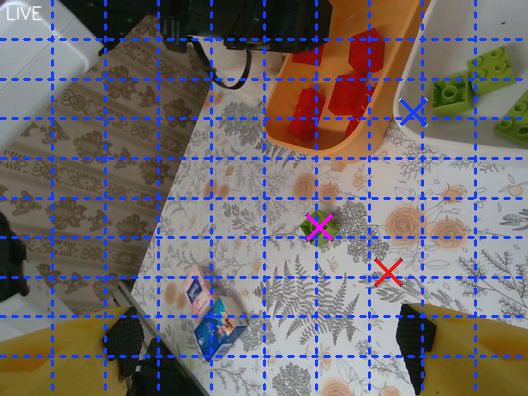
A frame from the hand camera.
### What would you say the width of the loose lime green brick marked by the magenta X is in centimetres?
3.7 centimetres

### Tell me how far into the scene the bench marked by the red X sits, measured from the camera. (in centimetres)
33.0 centimetres

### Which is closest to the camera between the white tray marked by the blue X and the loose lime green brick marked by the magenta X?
the white tray

